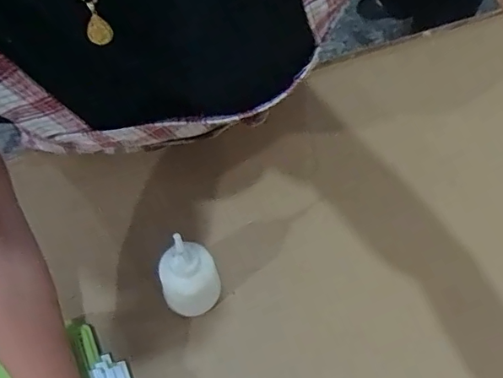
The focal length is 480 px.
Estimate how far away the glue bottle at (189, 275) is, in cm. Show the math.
Edge pixels: (179, 233), (179, 314)
Real size ≈ 8.4 cm
Size in pixels = 314 − 233 = 81 px
Depth = focal length × real size ÷ size in pixels = 480 × 8.4 ÷ 81 = 49.8 cm
